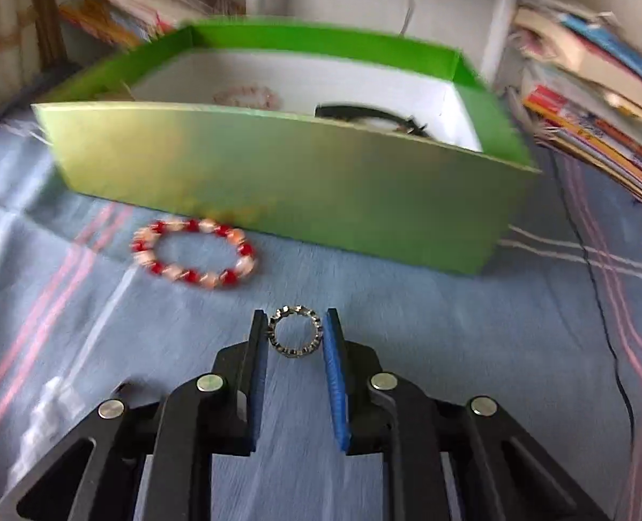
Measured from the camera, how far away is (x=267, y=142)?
12.9cm

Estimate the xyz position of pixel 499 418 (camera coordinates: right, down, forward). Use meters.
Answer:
(0.045, 0.040, 0.067)

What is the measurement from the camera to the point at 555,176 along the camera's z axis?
24.6 cm

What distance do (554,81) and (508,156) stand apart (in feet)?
0.617

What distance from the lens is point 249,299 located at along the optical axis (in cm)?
15.2

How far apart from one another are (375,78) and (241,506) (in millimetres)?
324

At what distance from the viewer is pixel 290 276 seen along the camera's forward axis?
0.530ft

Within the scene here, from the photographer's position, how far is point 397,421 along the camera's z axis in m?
0.070

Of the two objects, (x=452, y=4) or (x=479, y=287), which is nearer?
(x=479, y=287)

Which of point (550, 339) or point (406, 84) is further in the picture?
point (406, 84)

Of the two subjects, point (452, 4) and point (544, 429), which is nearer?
point (544, 429)

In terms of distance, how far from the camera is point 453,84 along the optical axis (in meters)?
0.255

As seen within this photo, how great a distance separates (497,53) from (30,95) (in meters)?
0.663

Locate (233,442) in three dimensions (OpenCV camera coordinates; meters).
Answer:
(-0.020, 0.043, 0.067)

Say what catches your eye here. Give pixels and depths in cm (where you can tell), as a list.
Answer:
- small studded ring (295, 331)
- red-and-pale bead bracelet (194, 255)
- green box (280, 187): 14.8 cm

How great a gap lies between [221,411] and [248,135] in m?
0.105

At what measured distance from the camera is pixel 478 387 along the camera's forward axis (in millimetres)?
131

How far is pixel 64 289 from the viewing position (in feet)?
0.457
